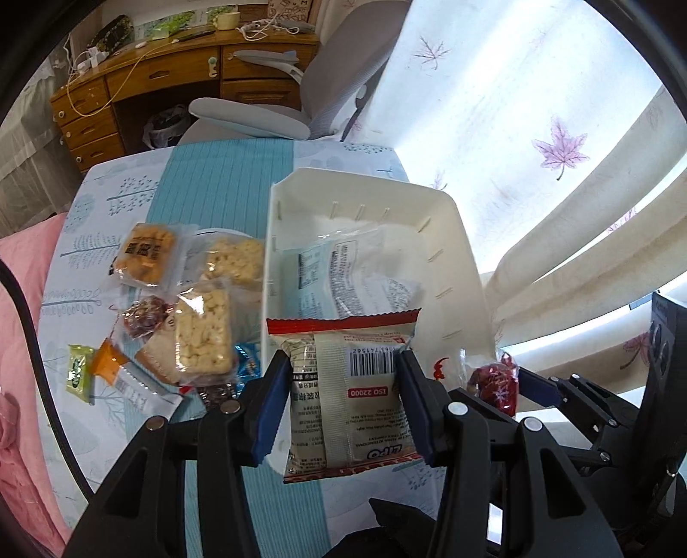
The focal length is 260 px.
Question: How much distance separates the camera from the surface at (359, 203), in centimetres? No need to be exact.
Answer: Relative to the camera, the surface at (359, 203) sits at a depth of 35 centimetres.

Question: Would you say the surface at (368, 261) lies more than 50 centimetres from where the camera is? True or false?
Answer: False.

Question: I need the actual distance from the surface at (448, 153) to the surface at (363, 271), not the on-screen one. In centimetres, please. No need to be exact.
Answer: The surface at (363, 271) lies at a distance from the surface at (448, 153) of about 26 centimetres.

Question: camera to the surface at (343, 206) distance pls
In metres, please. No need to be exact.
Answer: In camera coordinates, the surface at (343, 206) has a depth of 0.35 metres.

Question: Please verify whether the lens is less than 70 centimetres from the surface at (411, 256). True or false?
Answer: True.

